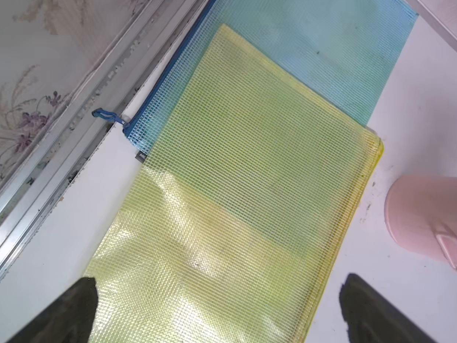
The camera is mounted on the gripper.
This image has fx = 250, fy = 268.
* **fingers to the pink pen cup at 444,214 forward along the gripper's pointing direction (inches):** 5.2
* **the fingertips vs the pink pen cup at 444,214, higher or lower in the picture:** lower
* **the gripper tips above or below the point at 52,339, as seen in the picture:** above
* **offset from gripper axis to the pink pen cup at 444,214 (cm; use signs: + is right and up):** [+22.5, -8.0]
